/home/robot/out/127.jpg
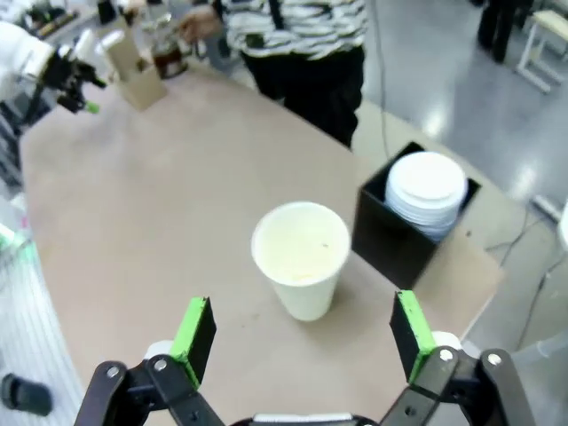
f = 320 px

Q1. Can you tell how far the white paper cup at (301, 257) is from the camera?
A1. I'd say 369 mm.

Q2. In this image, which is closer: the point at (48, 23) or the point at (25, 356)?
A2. Pretty sure it's the point at (25, 356).

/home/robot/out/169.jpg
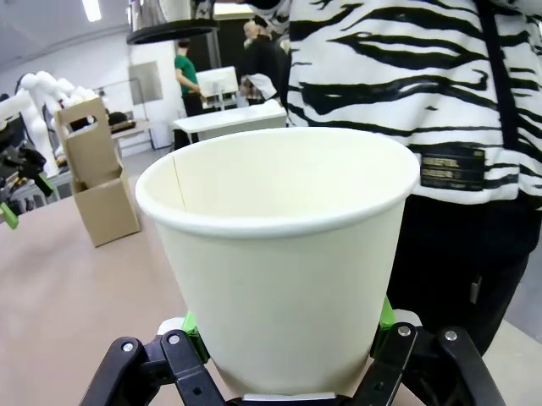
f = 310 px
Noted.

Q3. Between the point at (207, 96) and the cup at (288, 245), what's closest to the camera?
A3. The cup at (288, 245) is nearer.

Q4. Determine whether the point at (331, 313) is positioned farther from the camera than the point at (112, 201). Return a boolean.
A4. False

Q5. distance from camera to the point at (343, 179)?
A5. 118 mm.

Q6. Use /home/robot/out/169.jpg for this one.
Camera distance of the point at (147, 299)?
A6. 305 mm from the camera.

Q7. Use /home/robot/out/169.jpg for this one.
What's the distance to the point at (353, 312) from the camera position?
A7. Its depth is about 75 mm.

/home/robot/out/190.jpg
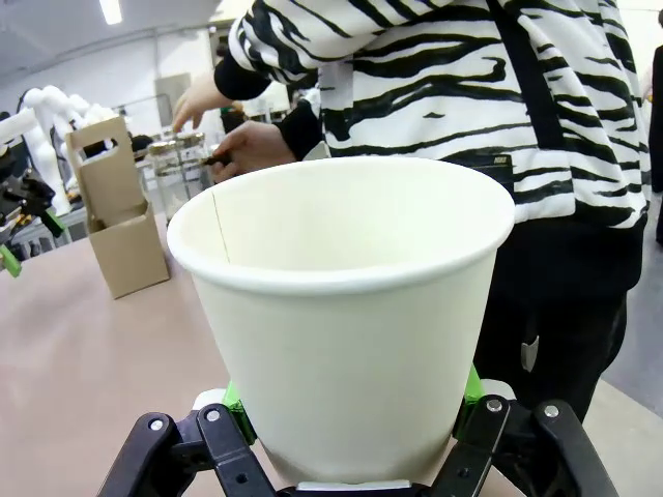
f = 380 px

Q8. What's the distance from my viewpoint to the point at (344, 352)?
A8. Looks like 68 mm.

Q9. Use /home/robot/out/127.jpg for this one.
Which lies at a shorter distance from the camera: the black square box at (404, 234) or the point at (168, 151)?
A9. The nearer one is the black square box at (404, 234).

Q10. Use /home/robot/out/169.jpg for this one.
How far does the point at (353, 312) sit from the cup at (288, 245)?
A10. approx 31 mm

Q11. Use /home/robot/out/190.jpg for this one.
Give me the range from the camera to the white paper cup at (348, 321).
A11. Looks like 64 mm.

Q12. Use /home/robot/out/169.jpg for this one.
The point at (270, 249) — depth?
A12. The depth is 60 mm.

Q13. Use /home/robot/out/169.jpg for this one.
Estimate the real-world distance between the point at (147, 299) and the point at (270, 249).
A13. Close to 293 mm.

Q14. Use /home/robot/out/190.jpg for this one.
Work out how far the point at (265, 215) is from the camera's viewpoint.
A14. Roughly 122 mm from the viewpoint.

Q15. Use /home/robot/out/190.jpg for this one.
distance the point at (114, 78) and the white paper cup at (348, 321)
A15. Approximately 6325 mm.

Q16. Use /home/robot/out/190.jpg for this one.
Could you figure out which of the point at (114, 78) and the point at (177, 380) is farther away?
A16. I think the point at (114, 78).

